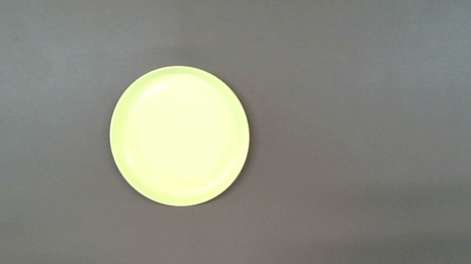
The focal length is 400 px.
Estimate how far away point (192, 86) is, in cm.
52.8
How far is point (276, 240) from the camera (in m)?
0.57
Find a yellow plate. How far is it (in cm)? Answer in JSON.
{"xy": [181, 137], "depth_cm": 54.4}
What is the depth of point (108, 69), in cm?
53.6
